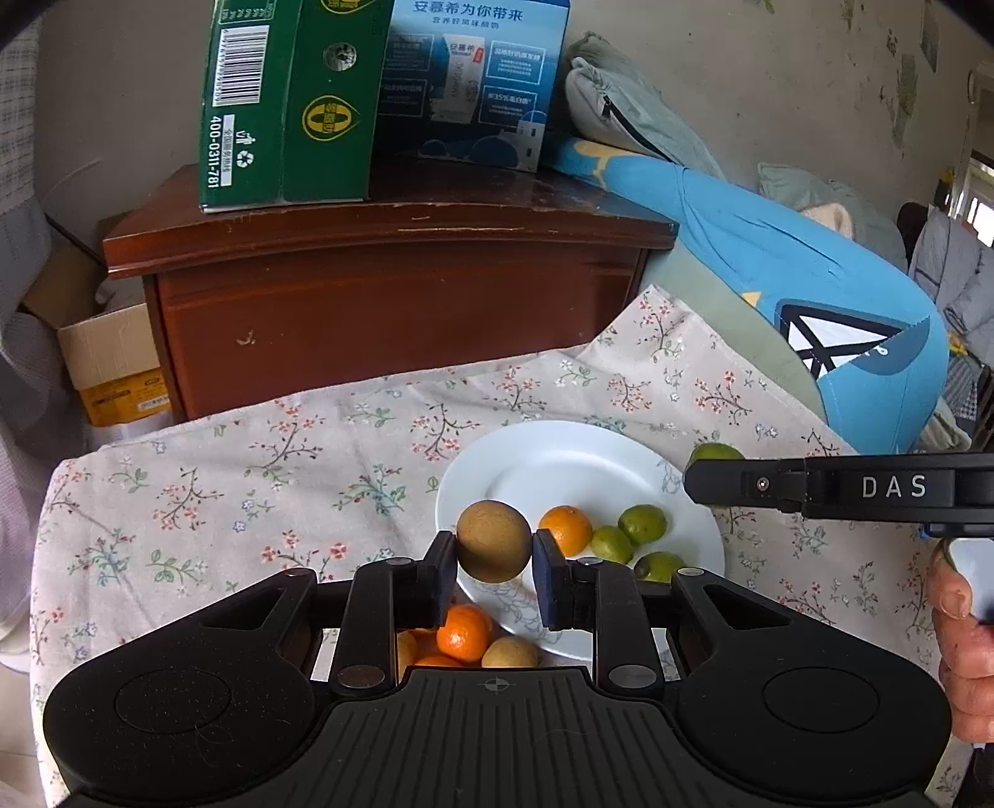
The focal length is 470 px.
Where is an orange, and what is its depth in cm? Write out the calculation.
Position in the image: (567, 523)
Endpoints: (551, 510), (585, 547)
Size in the image = √((585 - 551)² + (547 - 510)²) = 50 px
True size ≈ 3.2 cm
Distance from the camera = focal length · true size / size in the image = 470 · 3.2 / 50 = 30.1 cm
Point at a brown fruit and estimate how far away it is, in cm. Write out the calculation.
Position in the image: (491, 531)
Endpoints: (493, 501), (493, 583)
Size in the image = 583 - 501 = 82 px
True size ≈ 2.8 cm
Distance from the camera = focal length · true size / size in the image = 470 · 2.8 / 82 = 16.0 cm
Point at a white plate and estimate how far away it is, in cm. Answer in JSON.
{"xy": [536, 467], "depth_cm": 35.1}
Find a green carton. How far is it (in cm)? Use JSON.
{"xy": [291, 85], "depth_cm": 20.0}
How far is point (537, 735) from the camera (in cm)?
4.7
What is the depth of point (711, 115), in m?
0.772
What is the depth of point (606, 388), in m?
0.447
